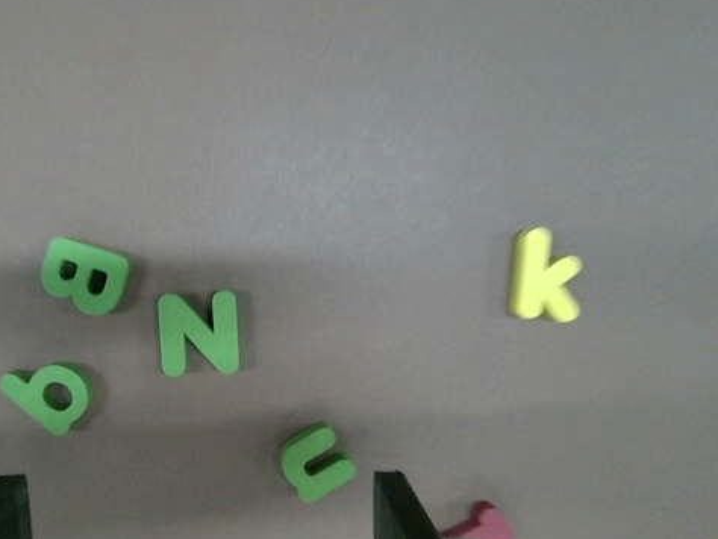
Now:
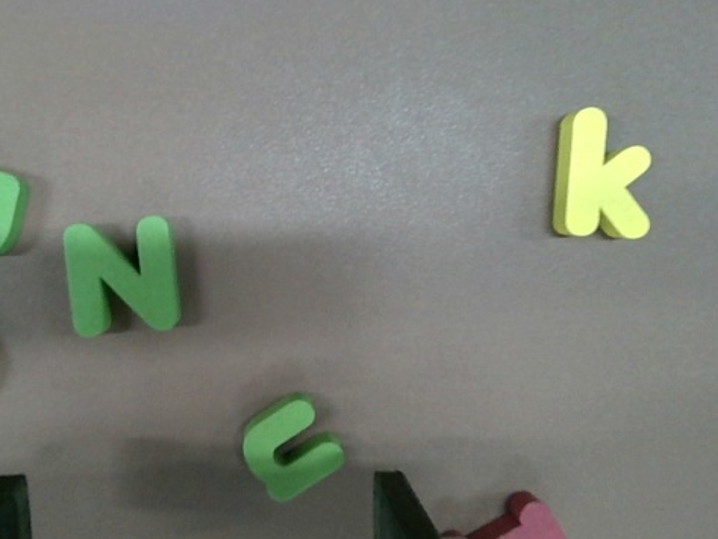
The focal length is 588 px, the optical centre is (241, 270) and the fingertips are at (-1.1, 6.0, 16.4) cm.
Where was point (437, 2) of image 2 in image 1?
[433, 144]
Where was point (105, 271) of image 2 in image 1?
[187, 329]
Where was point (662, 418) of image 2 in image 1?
[586, 450]
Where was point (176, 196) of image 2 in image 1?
[240, 276]
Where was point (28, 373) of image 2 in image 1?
[122, 401]
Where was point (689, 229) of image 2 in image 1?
[607, 315]
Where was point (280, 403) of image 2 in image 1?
[310, 429]
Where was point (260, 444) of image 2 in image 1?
[294, 459]
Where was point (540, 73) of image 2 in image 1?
[503, 200]
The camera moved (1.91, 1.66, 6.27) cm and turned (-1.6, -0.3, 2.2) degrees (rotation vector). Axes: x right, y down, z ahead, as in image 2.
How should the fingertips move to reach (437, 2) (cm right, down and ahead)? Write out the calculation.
Match in image 1: (433, 144)
Lens distortion: small
With the camera's turn undone = (433, 144) rotated by (1.6, 0.3, -2.2) degrees = (432, 119)
Shift in y = 119 − 2 = 117 px
Pixels from centre = 119 − 270 = -151 px
Depth = (focal length × move down − pixels from centre × move ahead) ÷ shift = (588 × 1.66 − (-151) × 6.27) ÷ 117 = (976.08 − (-946.77)) ÷ 117 = 1922.85 ÷ 117 = 16.4 cm
Right of the camera = (x − centre x) × depth ÷ focal length = (437 − 241) × 16.4 ÷ 588 = 5.5 cm
Down from the camera = (y − centre y) × depth ÷ focal length = (2 − 270) × 16.4 ÷ 588 = -7.5 cm
Offset = (right, down, depth) − fingertips = (5.5, -7.5, 16.4) − (-1.1, 6.0, 16.4) = (6.6, -13.5, 0.0) cm
Would the fingertips close on that exact spot? no
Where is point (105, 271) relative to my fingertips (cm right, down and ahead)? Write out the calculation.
Match in image 1: (187, 329)
Lens distortion: small
With the camera's turn undone = (187, 329) rotated by (1.6, 0.3, -2.2) degrees = (192, 314)
Shift in x = 192 − 105 = 87 px
Pixels from centre = 192 − 241 = -49 px
Depth = (focal length × move right − pixels from centre × move ahead) ÷ shift = (588 × 1.91 − (-49) × 6.27) ÷ 87 = (1123.08 − (-307.23)) ÷ 87 = 1430.31 ÷ 87 = 16.4 cm
Right of the camera = (x − centre x) × depth ÷ focal length = (105 − 241) × 16.4 ÷ 588 = -3.8 cm
Down from the camera = (y − centre y) × depth ÷ focal length = (271 − 270) × 16.4 ÷ 588 = 0.0 cm
Offset = (right, down, depth) − fingertips = (-3.8, 0.0, 16.4) − (-1.1, 6.0, 16.4) = (-2.7, -6.0, 0.0) cm
Would the fingertips close on that exact spot? no
